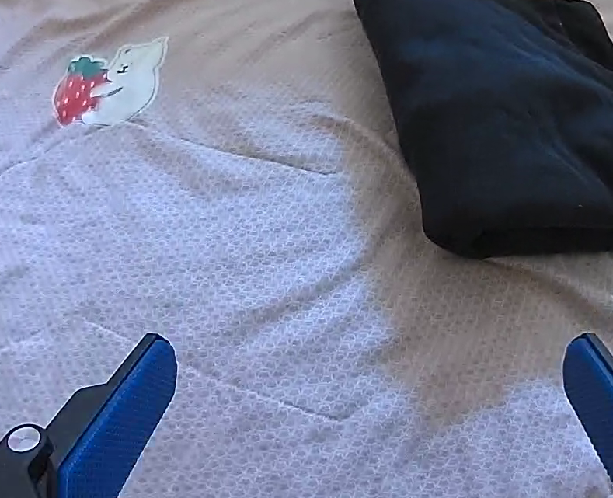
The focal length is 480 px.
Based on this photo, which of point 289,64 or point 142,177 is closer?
point 142,177

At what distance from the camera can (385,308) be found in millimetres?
220

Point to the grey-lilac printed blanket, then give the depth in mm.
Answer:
(228, 213), 249 mm

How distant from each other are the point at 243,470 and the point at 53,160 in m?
0.21

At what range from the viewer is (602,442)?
83mm

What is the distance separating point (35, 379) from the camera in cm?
19.5

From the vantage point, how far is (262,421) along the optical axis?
193 millimetres

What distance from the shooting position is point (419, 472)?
0.18 meters

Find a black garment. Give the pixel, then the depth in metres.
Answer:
[524, 112], 0.221 metres

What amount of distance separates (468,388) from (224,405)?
0.11 metres

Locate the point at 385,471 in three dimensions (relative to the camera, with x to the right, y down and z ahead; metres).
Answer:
(0.031, 0.094, 0.183)

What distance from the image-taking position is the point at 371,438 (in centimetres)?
19.0

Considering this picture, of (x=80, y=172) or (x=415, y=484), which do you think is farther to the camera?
(x=80, y=172)

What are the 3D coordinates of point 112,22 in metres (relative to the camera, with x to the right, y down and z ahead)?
(-0.159, -0.174, 0.326)

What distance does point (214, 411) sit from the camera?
0.637 feet

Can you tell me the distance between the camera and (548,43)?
0.27 metres

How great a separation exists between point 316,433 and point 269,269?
81mm

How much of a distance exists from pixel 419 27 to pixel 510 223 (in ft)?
0.44

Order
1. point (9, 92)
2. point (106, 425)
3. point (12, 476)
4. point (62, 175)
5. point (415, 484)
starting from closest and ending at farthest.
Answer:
point (12, 476) → point (106, 425) → point (415, 484) → point (62, 175) → point (9, 92)
